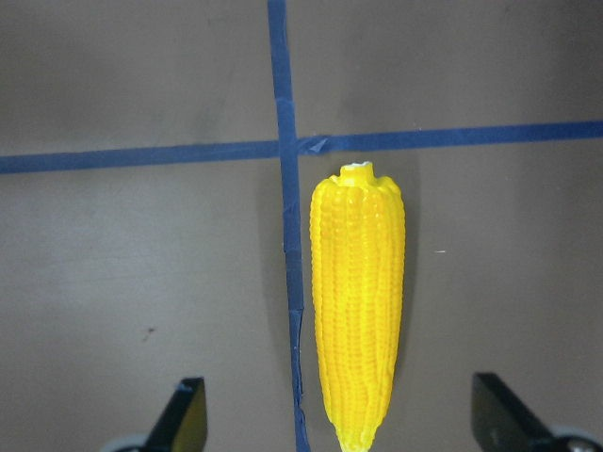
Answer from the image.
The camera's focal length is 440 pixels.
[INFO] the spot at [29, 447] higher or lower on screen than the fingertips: lower
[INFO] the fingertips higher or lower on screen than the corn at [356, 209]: lower
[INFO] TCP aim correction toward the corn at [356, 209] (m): 0.014 to the right, then 0.061 up
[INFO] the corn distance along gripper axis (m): 0.062
